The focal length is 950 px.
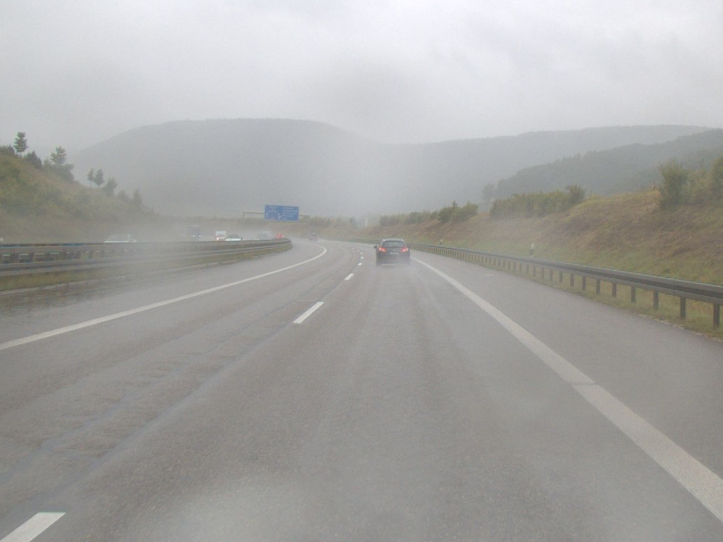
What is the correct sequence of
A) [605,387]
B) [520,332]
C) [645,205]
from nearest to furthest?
1. [605,387]
2. [520,332]
3. [645,205]

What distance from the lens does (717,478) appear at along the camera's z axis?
6047 mm

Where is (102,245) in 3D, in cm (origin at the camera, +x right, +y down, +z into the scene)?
(-1069, -102, 4044)

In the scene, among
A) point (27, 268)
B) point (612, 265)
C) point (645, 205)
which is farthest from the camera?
point (645, 205)

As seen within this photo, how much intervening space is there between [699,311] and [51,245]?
75.4 ft

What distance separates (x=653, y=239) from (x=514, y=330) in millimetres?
26790

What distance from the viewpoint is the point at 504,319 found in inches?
707

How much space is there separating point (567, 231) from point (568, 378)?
52.9 metres

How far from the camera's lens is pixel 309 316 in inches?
741

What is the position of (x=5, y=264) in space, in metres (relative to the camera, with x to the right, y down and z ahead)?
(-9.88, -0.18, 27.39)

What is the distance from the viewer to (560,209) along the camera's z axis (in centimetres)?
7559

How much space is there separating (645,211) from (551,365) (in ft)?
133

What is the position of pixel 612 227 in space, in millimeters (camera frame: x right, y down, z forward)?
(13867, -2256, 51669)

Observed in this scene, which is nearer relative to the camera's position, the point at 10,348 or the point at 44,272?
the point at 10,348

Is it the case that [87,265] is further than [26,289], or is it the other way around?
[87,265]

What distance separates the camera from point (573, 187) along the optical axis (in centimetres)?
7495

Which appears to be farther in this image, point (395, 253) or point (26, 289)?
point (395, 253)

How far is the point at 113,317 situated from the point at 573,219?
168 feet

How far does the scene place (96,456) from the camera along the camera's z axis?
687cm

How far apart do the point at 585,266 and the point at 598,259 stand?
0.73 m

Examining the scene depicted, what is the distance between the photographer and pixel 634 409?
8634 mm

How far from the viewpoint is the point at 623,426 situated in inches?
306

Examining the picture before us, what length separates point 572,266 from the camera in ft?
153
